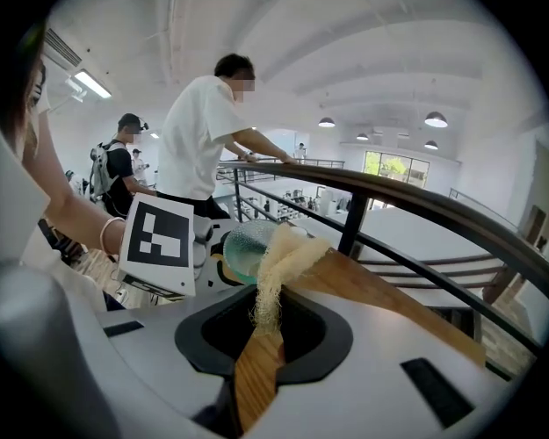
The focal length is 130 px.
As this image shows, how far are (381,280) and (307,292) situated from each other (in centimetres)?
43.2

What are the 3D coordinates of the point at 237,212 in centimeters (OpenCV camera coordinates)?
(-47.0, -9.5, 165.3)

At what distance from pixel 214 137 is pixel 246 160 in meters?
0.627

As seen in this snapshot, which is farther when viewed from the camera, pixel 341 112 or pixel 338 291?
pixel 341 112

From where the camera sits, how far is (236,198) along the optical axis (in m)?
1.577

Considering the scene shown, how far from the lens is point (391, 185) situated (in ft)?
1.078

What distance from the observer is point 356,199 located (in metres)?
0.445

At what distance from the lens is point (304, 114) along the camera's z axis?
3.656 meters

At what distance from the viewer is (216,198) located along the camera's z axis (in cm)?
107.1

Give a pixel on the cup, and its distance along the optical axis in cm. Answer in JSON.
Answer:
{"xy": [248, 249], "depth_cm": 16.9}

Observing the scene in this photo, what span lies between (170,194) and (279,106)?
4.355 metres

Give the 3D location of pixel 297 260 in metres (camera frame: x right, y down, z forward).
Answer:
(0.018, 0.032, 0.102)

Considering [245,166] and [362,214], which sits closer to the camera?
[362,214]

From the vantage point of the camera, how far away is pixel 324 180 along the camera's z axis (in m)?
0.535

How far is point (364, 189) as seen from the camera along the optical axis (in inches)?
15.95

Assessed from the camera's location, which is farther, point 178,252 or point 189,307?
point 178,252

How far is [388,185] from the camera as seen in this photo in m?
0.335

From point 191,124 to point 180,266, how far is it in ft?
2.157
